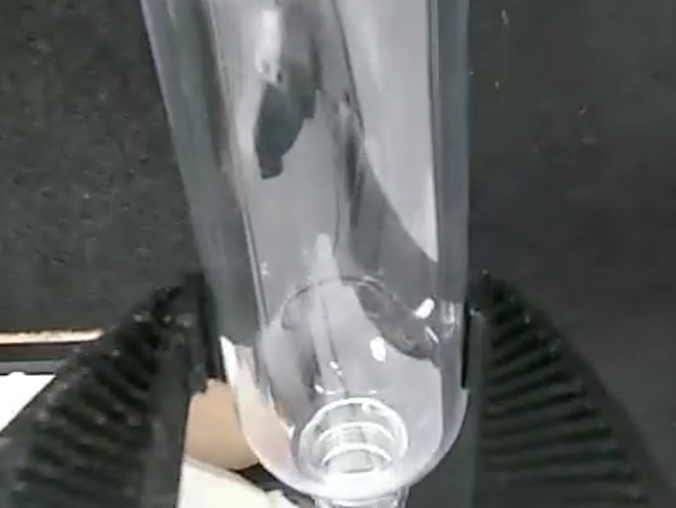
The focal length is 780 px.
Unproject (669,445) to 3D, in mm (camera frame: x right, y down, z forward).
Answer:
(80, 46, 196)

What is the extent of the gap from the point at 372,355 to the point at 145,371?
33mm

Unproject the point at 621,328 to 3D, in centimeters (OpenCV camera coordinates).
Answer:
(6.2, 1.6, 17.5)

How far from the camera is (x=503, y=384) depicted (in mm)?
108

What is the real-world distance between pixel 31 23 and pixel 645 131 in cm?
11.5

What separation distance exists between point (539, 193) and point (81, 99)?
0.091m

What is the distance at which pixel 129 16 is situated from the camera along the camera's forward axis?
0.136m

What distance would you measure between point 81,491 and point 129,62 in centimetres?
8.2

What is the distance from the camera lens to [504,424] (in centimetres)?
10.1

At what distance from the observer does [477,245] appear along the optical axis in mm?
164

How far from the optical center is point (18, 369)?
0.645 ft

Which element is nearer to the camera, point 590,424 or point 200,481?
point 590,424

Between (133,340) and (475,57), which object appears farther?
(475,57)

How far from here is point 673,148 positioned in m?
0.148

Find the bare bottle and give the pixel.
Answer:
(315, 142)

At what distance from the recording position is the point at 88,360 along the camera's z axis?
107 millimetres

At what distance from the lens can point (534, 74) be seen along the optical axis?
14.0 centimetres

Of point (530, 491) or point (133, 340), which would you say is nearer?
point (530, 491)
